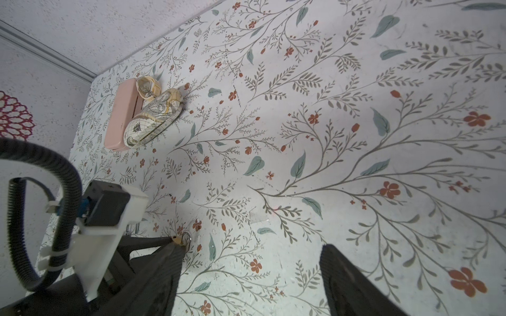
- What's the fingertip-to-target distance if the target is the patterned pouch, in m? Format: JSON
- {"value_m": 0.310}
- Euclidean distance, fingertips → the pink case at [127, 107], in m? Format: JSON
- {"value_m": 0.439}
